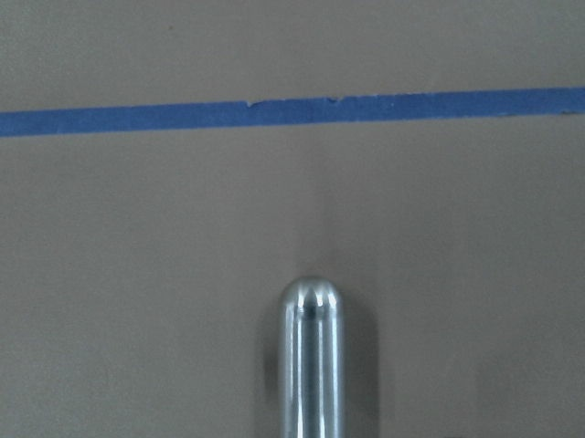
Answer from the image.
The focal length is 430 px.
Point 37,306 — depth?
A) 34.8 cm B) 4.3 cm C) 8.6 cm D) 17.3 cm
D
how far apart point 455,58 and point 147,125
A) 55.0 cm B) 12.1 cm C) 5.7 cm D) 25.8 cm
B
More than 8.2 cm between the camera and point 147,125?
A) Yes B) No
A
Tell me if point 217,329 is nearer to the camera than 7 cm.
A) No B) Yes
A
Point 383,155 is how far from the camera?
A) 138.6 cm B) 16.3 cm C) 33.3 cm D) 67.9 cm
B
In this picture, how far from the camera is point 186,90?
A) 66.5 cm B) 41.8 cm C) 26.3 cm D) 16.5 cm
D
